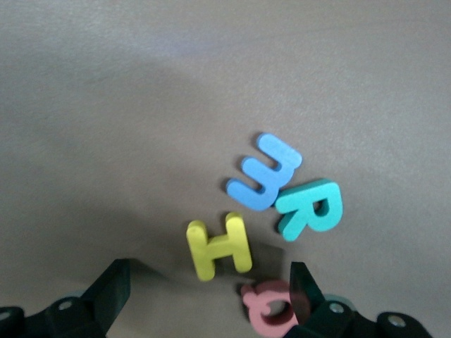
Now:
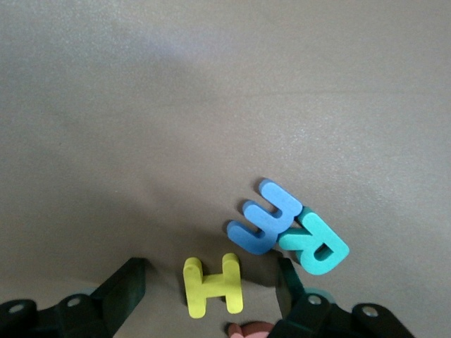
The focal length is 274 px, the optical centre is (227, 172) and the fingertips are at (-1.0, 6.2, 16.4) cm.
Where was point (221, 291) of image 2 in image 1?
[228, 250]
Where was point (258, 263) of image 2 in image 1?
[261, 218]
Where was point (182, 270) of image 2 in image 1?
[185, 235]
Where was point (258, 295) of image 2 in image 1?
[266, 251]
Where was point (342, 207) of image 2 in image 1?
[341, 152]
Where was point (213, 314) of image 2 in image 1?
[224, 276]
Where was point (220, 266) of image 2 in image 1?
[223, 225]
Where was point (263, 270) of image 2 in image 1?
[268, 225]
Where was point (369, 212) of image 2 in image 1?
[370, 154]
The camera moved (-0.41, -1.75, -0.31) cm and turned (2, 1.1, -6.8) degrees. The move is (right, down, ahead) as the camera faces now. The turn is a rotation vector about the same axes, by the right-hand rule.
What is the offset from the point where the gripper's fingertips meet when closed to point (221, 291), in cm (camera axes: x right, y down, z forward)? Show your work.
Same point in image 1: (228, 250)
Lens distortion: small
Corrected for the turn = (228, 250) rotated by (-2, -1.1, 6.8) degrees = (213, 260)
Disparity in y = 260 - 291 = -31 px
Pixels from centre = 260 - 172 = 88 px
Depth = (focal length × move down - pixels from centre × move ahead) / disparity = (274 × (-1.75) - 88 × (-0.31)) / (-31) = (-479.5 - (-27.28)) / (-31) = -452.22 / (-31) = 14.6 cm
Right of the camera = (x - centre x) × depth / focal length = (221 - 227) × 14.6 / 274 = -0.3 cm
Down from the camera = (y - centre y) × depth / focal length = (291 - 172) × 14.6 / 274 = 6.3 cm
Offset = (right, down, depth) - fingertips = (-0.3, 6.3, 14.6) - (-1.0, 6.2, 16.4) = (0.7, 0.1, -1.8) cm
Would closing now pinch that exact spot? yes
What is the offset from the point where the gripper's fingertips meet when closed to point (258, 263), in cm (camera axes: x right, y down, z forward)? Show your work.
Same point in image 1: (261, 218)
Lens distortion: small
Corrected for the turn = (261, 218) rotated by (-2, -1.1, 6.8) degrees = (250, 231)
Disparity in y = 231 - 263 = -32 px
Pixels from centre = 231 - 172 = 59 px
Depth = (focal length × move down - pixels from centre × move ahead) / disparity = (274 × (-1.75) - 59 × (-0.31)) / (-32) = (-479.5 - (-18.29)) / (-32) = -461.21 / (-32) = 14.4 cm
Right of the camera = (x - centre x) × depth / focal length = (258 - 227) × 14.4 / 274 = 1.6 cm
Down from the camera = (y - centre y) × depth / focal length = (263 - 172) × 14.4 / 274 = 4.8 cm
Offset = (right, down, depth) - fingertips = (1.6, 4.8, 14.4) - (-1.0, 6.2, 16.4) = (2.6, -1.4, -2.0) cm
Would closing now pinch that exact spot? maybe
